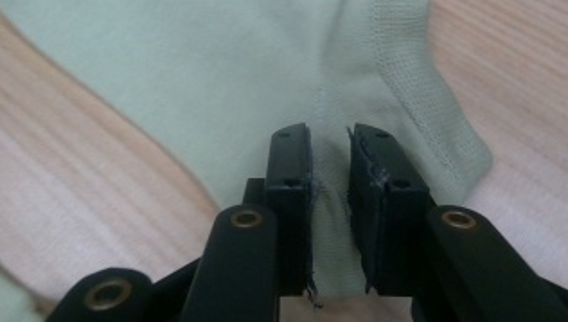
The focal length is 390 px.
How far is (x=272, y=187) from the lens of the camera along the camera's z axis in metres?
0.07

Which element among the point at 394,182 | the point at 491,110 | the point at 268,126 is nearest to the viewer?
the point at 394,182

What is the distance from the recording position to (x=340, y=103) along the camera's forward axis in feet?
0.32

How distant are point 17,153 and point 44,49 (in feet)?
0.12

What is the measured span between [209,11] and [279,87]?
0.108 ft

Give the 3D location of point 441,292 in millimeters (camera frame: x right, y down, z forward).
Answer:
(26, 22, 66)

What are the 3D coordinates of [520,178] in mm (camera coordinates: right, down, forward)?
(69, 5, 113)

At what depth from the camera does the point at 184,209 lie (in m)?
0.11

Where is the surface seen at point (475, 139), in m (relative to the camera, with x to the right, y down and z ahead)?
(0.051, -0.006, 0.102)

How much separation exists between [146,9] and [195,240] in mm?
69

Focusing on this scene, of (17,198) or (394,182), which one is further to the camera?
(17,198)

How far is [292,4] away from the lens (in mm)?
111

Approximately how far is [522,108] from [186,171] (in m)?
0.10

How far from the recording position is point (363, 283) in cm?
9.1

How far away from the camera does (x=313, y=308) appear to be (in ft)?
0.33

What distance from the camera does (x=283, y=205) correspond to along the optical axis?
7.5 centimetres

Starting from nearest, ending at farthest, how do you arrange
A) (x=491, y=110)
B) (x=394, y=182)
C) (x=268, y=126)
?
(x=394, y=182) < (x=268, y=126) < (x=491, y=110)

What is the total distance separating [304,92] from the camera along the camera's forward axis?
0.10 meters

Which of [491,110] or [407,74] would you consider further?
[491,110]

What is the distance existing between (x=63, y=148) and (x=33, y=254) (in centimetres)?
3.2

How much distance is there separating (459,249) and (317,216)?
0.04 m

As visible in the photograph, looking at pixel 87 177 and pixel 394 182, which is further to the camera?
pixel 87 177

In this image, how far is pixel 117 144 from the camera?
0.12 m
